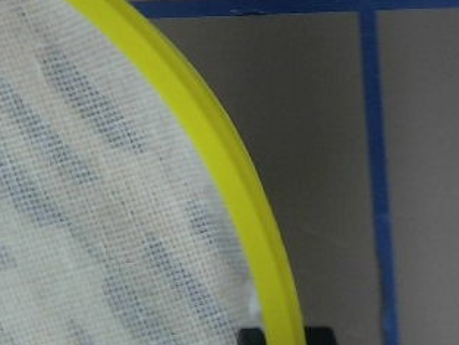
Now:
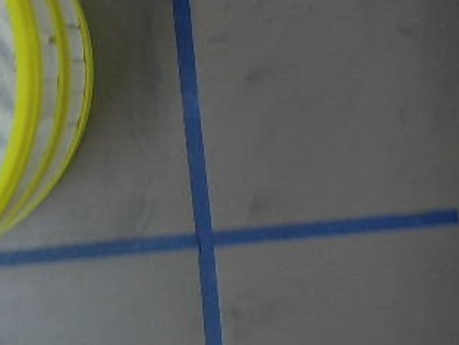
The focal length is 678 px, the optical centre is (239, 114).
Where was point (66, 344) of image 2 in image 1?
out of view
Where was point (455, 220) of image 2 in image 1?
out of view
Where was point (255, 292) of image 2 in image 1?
out of view
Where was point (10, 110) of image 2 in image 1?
out of view
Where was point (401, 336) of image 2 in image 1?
out of view
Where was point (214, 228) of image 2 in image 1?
out of view
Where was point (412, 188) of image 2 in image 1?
out of view
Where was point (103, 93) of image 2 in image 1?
out of view
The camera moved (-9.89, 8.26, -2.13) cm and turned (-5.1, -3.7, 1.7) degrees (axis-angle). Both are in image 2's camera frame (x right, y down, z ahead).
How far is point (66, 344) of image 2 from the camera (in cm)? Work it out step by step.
Match in image 1: out of view, so can't triangulate
Depth by eye ≈ 41.0 cm
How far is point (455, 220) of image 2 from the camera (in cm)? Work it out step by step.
Match in image 1: out of view, so can't triangulate
Depth by eye ≈ 40.9 cm
